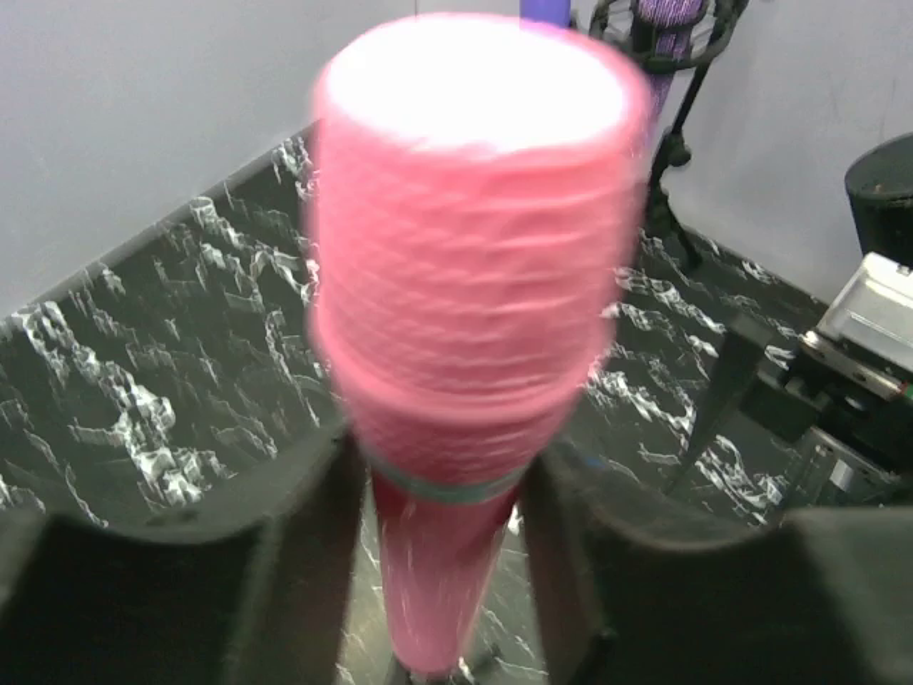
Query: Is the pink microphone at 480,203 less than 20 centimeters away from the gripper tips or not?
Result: Yes.
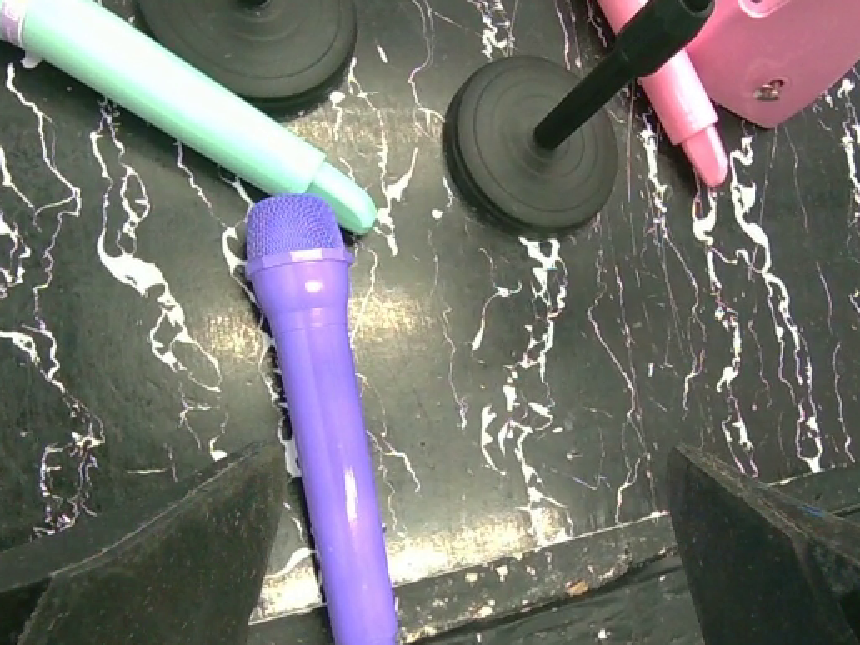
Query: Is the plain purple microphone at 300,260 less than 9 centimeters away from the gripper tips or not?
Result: No.
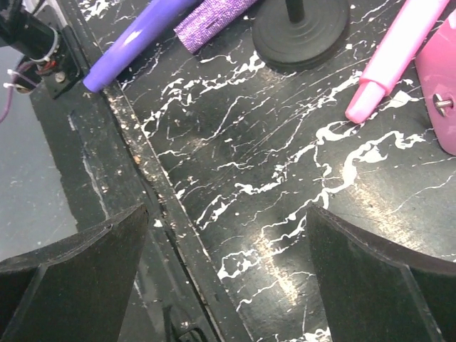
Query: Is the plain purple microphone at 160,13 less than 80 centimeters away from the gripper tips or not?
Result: Yes.
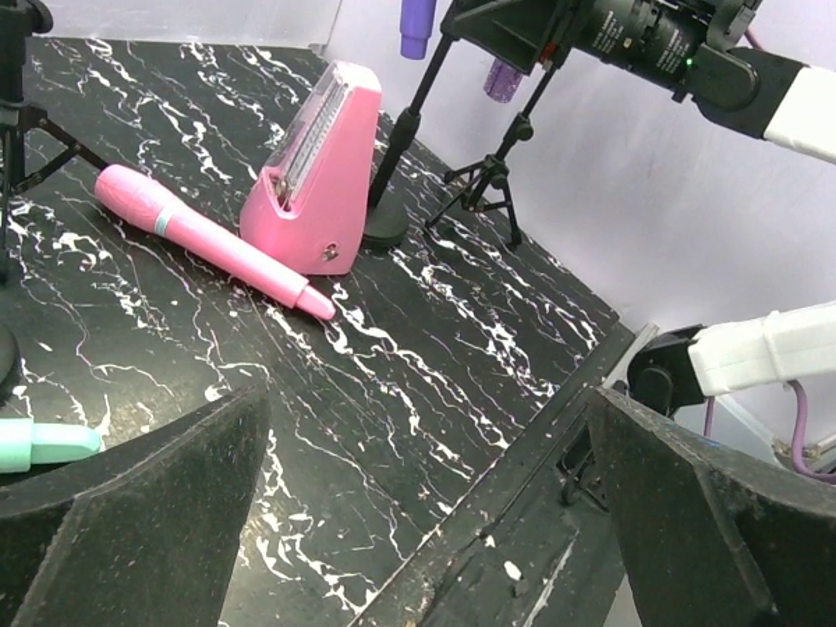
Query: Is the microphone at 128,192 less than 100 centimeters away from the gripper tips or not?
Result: Yes.
